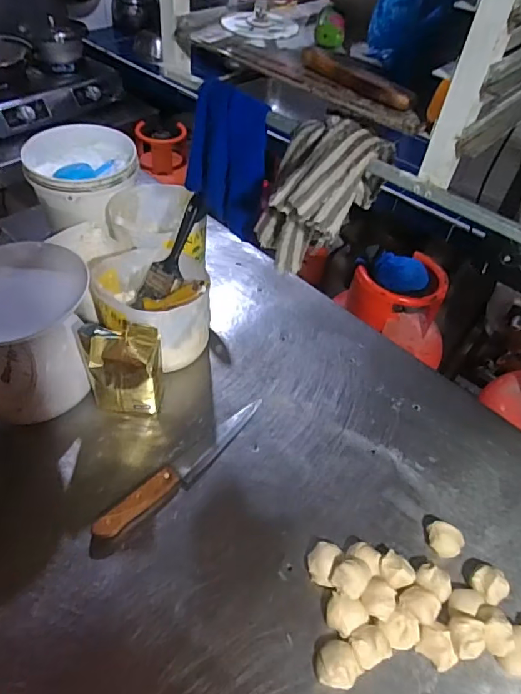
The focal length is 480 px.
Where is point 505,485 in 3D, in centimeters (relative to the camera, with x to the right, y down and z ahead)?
(36.0, 20.4, 70.9)

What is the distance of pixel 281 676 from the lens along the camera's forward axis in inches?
21.13

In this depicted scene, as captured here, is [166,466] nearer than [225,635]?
No

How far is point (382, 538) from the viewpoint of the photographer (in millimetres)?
644

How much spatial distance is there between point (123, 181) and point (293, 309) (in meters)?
0.39

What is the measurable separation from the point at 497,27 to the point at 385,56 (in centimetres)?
16.6

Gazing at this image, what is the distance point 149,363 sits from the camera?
2.180 ft

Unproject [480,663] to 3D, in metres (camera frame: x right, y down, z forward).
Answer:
(0.254, 0.365, 0.556)

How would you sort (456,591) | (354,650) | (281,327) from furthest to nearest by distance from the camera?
(281,327) → (456,591) → (354,650)

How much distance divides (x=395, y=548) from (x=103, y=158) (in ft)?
2.77

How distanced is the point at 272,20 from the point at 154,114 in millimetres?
1595

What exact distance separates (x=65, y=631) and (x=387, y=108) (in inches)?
25.97

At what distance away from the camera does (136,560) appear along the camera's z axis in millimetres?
609

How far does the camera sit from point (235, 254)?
1.01 m

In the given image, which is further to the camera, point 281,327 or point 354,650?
point 281,327

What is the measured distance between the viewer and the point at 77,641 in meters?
0.54

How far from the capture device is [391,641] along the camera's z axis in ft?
1.80

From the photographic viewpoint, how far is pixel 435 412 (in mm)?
789

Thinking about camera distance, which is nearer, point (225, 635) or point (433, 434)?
point (225, 635)

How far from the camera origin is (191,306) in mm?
711

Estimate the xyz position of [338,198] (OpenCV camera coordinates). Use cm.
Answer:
(7.9, -15.0, 48.6)

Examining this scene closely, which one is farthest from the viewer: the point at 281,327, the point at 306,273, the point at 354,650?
the point at 306,273

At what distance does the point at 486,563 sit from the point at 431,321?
60.7 centimetres
